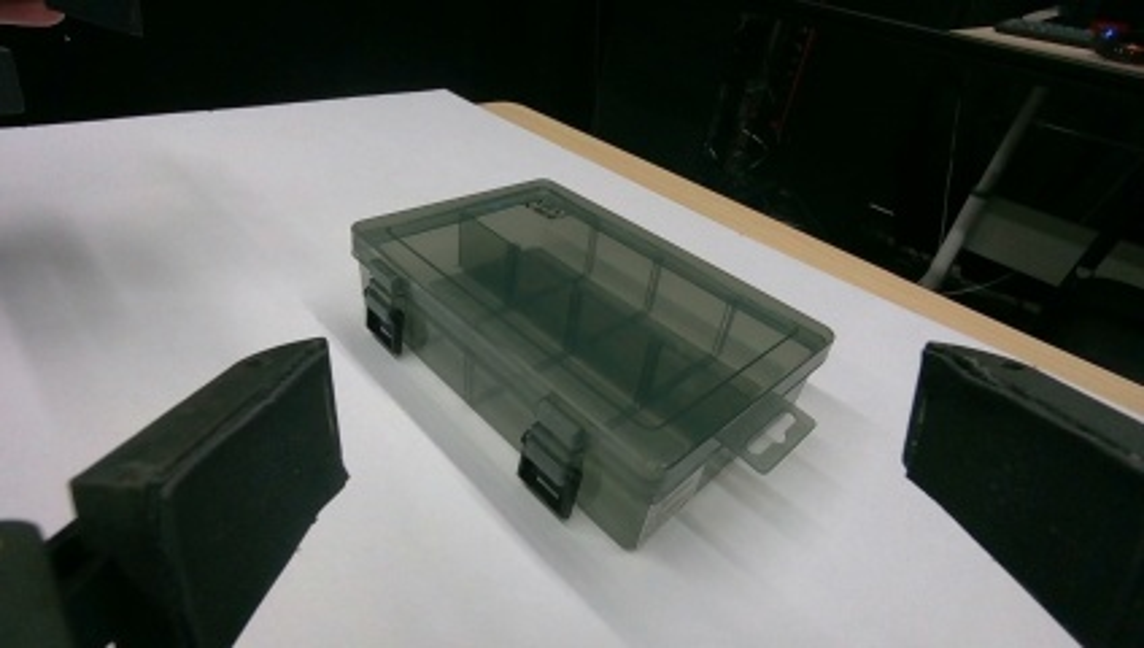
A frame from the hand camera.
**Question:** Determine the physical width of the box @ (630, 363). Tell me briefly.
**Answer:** Just about 212 mm.

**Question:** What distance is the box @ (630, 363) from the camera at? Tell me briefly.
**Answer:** Close to 270 mm.

